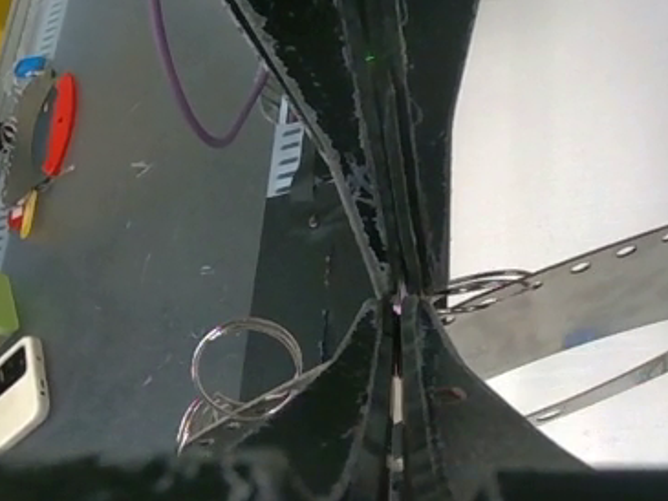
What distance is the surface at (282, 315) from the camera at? It's about 0.522 m away.
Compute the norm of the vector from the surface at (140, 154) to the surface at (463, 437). My estimate is 0.636 m.
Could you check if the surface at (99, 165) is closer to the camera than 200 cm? Yes.
